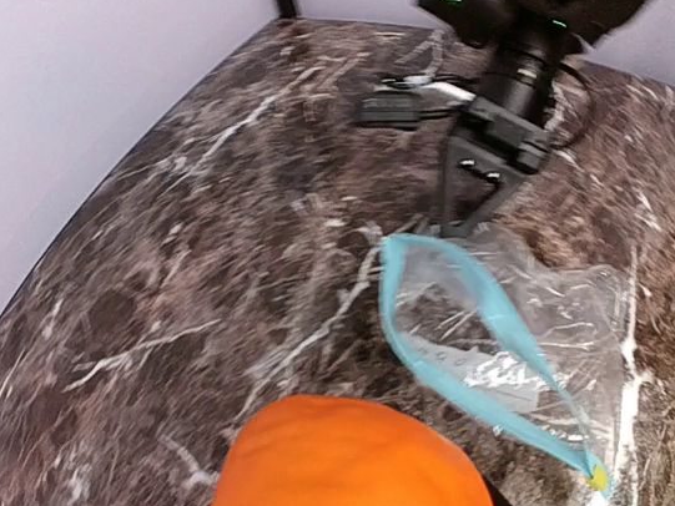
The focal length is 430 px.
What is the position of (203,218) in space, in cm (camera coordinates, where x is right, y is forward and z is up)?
(-13.4, 41.6, 3.5)

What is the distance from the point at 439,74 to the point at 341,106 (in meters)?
0.133

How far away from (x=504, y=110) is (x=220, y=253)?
0.884ft

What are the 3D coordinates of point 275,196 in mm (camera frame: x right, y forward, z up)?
(-61, 415, 56)

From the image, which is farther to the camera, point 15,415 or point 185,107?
point 185,107

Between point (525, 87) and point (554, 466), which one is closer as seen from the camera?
point (554, 466)

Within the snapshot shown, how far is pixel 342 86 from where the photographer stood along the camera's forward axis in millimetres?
510

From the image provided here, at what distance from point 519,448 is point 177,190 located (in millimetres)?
412

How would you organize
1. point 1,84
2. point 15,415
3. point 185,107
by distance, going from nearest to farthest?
point 15,415 < point 1,84 < point 185,107

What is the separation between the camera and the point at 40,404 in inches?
12.70

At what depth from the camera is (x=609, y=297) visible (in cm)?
29.1

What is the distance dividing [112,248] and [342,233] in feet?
0.822

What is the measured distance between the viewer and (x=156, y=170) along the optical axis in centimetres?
48.0

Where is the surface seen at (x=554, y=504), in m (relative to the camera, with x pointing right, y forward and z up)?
(0.051, 0.079, -0.058)

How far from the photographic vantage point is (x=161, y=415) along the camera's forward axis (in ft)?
0.988

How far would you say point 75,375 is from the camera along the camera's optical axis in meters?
0.335

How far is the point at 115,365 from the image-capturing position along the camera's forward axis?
1.095 feet

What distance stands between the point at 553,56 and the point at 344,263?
0.235 meters

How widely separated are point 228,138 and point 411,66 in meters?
0.249

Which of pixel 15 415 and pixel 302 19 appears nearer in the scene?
pixel 15 415

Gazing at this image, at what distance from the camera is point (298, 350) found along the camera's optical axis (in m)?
0.315

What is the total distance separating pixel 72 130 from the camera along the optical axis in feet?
1.511

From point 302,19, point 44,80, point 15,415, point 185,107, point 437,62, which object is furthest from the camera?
point 302,19
